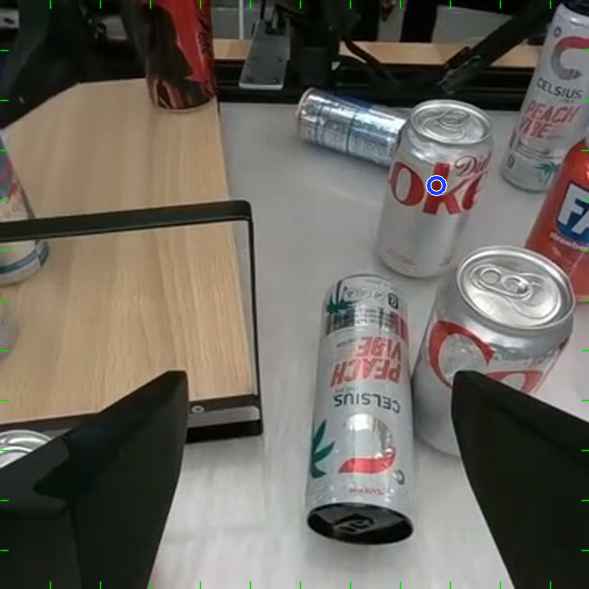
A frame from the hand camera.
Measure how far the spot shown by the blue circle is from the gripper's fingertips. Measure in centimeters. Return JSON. {"estimate_cm": 27.3}
